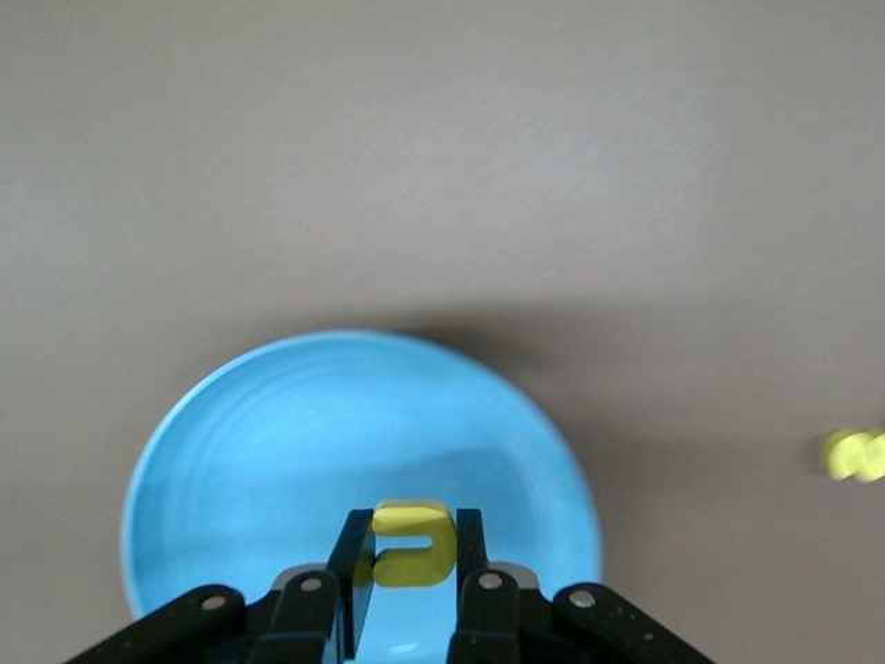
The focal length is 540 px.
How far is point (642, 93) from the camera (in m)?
0.214
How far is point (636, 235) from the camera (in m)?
0.222
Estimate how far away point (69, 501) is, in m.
0.253
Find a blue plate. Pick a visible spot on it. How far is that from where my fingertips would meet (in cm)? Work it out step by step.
Where the fingertips would meet: pixel (413, 540), depth ~ 16.4 cm
Blue plate: pixel (324, 425), depth ~ 23.5 cm
Forward = object depth - fingertip depth = 23.5 - 16.4 = 7.1 cm
Right of the fingertips ~ -4.3 cm
Down from the fingertips ~ -2.4 cm
Total distance = sqrt(forward**2 + right**2 + down**2) = sqrt(7.1**2 + (-4.3)**2 + (-2.4)**2) = 8.6 cm
